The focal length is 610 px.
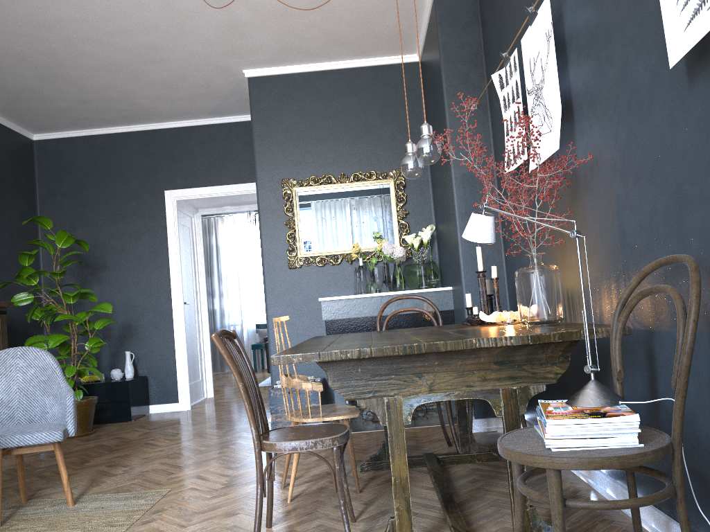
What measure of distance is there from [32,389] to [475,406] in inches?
103

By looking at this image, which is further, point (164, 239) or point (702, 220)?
point (164, 239)

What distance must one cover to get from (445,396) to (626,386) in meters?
0.75

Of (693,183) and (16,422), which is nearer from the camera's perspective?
(693,183)

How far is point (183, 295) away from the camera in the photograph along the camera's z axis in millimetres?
6382

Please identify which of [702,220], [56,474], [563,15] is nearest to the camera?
[702,220]

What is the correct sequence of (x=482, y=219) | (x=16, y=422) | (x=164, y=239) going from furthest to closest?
(x=164, y=239), (x=16, y=422), (x=482, y=219)

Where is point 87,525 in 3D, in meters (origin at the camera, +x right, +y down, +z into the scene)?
(-1.18, 1.10, 2.72)

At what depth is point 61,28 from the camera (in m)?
4.30

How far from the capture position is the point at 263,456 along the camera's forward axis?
12.5 ft

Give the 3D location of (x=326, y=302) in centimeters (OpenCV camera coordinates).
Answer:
(-21, 20, 458)

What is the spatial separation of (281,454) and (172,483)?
4.73ft

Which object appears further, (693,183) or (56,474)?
(56,474)

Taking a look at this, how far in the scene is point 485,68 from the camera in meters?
4.16

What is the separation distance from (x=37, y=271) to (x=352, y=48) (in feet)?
10.5

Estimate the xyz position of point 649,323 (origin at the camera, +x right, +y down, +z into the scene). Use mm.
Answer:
(987, 159, 2061)

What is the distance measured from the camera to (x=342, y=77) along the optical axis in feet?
17.4

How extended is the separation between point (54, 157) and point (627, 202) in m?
6.06

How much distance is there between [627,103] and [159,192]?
5.27 metres

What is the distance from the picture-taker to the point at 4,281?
5.75 metres

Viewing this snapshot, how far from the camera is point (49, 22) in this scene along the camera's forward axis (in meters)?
4.21

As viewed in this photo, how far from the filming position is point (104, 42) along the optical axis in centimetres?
457

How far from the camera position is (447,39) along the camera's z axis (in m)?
4.18
